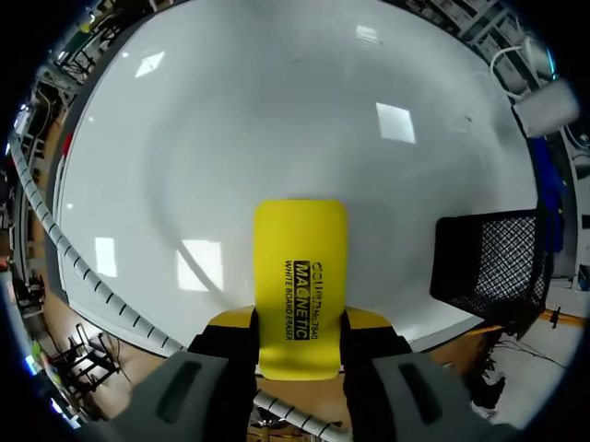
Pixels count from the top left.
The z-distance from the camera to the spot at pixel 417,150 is 13.7 cm.
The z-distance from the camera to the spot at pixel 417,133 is 13.8 cm.
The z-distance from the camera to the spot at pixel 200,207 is 12.4 cm.
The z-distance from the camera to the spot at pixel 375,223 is 13.2 cm.
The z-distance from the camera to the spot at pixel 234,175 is 12.6 cm.
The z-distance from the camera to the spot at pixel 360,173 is 13.2 cm.
